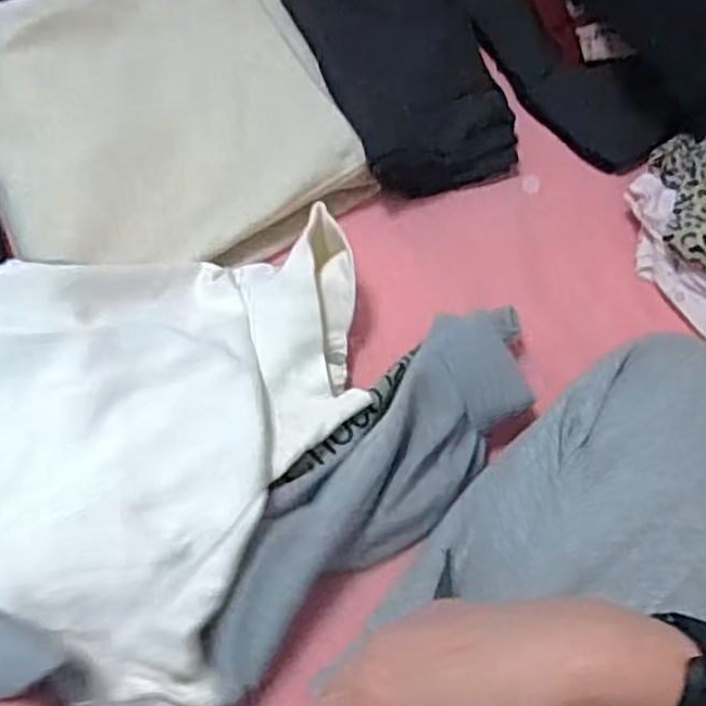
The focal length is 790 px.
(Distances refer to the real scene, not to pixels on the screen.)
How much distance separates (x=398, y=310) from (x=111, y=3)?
372mm

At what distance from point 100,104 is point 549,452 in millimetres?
462

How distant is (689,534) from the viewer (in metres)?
0.470

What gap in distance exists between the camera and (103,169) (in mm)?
654

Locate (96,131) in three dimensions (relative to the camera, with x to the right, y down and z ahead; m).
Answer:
(-0.214, -0.184, 0.661)

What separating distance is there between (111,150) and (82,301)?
16.1 cm

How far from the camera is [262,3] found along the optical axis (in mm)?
728

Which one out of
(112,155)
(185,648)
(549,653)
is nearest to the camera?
(549,653)

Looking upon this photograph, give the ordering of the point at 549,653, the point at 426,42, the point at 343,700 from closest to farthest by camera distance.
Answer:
the point at 549,653
the point at 343,700
the point at 426,42

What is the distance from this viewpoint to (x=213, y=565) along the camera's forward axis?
0.506m

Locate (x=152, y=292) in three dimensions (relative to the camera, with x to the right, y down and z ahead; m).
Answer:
(-0.152, -0.046, 0.599)

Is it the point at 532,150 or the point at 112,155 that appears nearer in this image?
the point at 112,155

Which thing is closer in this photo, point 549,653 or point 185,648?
point 549,653

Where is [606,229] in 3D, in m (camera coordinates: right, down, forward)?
(0.229, -0.111, 0.721)

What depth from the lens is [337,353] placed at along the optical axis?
63.2 cm

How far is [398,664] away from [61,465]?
0.915 feet

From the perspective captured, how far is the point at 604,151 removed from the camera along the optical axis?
2.457 ft

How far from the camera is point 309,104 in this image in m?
0.695

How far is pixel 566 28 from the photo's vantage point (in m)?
0.746

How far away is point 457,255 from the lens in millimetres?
713

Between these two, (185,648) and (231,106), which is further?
(231,106)

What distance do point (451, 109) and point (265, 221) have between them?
19.6cm

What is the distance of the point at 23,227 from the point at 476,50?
44.3 cm
